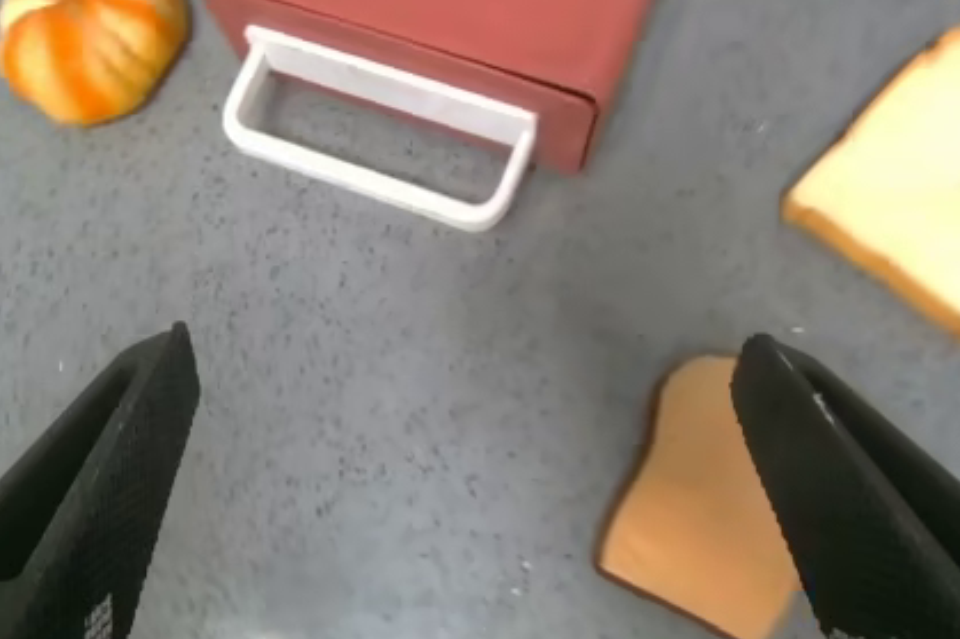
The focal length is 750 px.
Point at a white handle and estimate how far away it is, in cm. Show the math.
Location: (486, 117)
Edge pixels: (355, 191), (396, 69)
Size in pixels = √((396 − 355)² + (191 − 69)²) = 129 px
True size ≈ 5.9 cm
Distance from the camera = focal length × true size / size in pixels = 750 × 5.9 / 129 = 34.3 cm
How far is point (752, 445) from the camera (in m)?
0.120
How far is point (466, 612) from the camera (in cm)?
35.7
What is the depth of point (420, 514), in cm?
36.8
